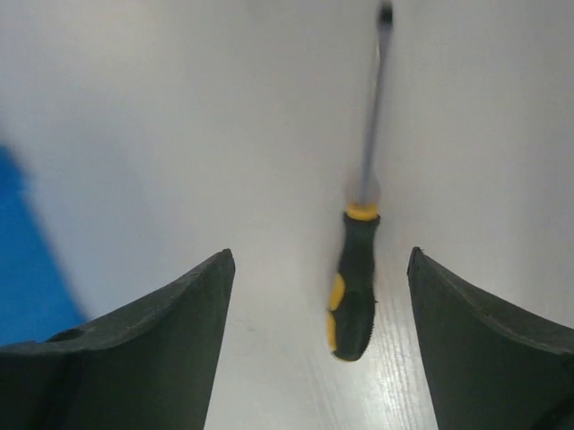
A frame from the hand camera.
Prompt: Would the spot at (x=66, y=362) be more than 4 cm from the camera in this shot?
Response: Yes.

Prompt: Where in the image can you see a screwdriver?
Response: (x=353, y=288)

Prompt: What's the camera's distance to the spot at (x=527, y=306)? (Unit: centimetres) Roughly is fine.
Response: Around 23 cm.

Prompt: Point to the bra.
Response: This photo doesn't show any bra.

